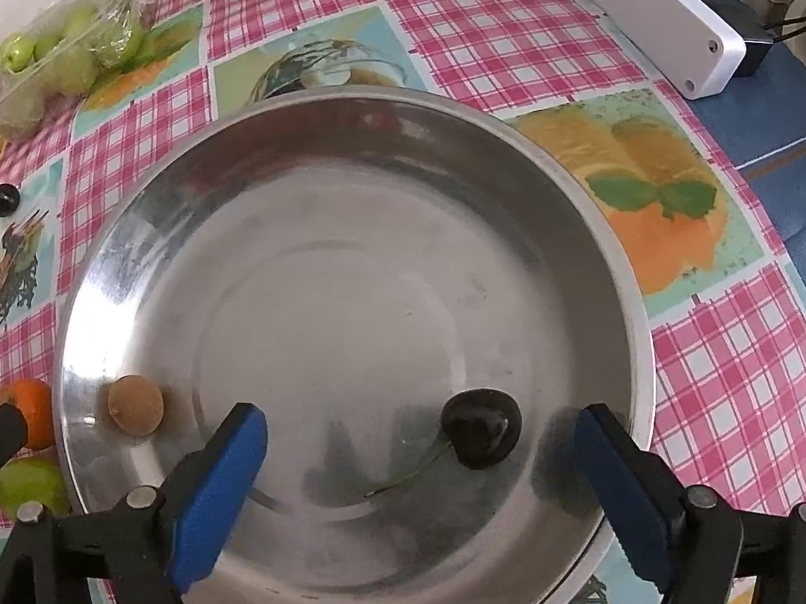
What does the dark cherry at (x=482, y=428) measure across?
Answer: Looks like 2.6 cm.
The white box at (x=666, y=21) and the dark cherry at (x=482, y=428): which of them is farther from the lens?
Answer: I'd go with the white box.
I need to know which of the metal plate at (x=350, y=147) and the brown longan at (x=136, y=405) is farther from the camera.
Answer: I'd go with the metal plate.
